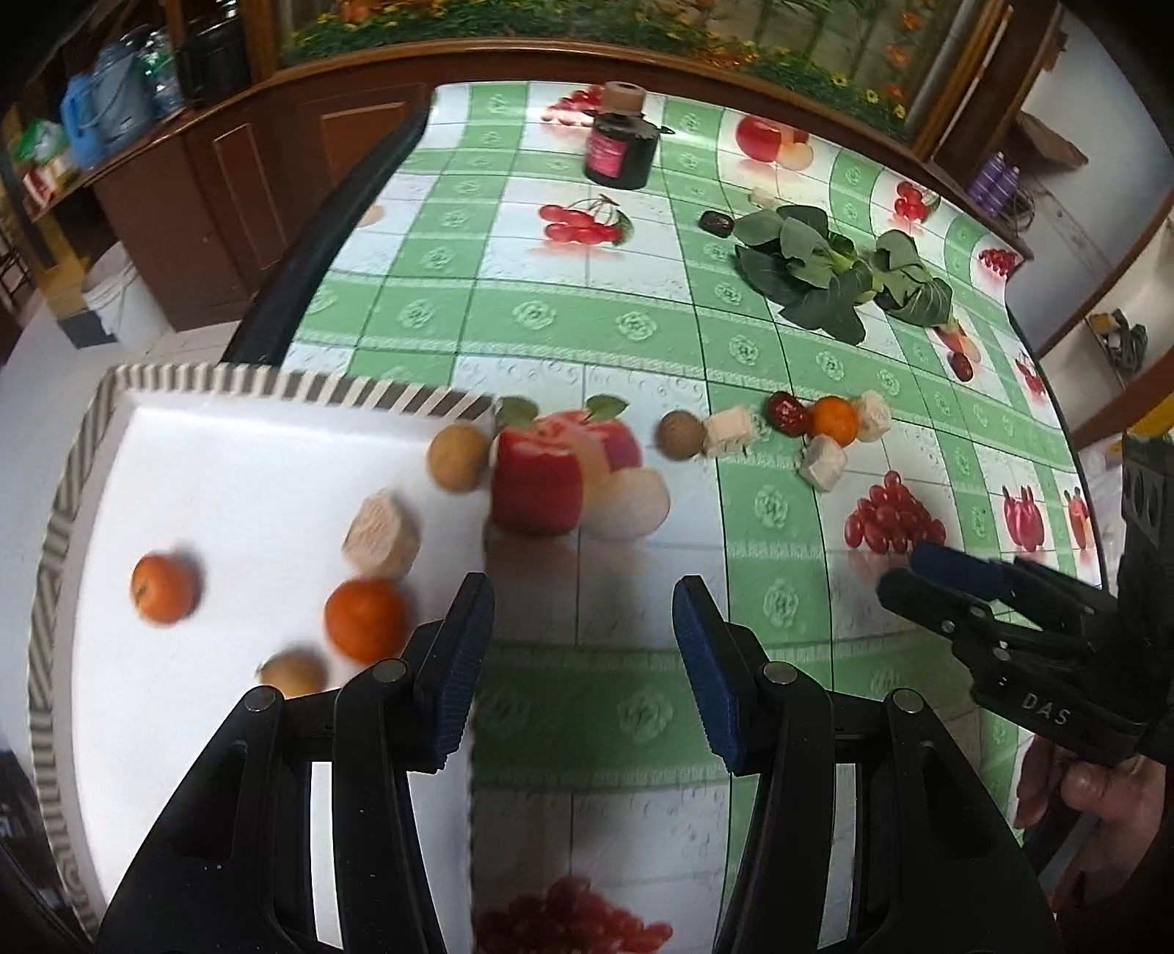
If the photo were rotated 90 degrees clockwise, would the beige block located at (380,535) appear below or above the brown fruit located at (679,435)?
above
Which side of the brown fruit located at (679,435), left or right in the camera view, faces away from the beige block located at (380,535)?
right
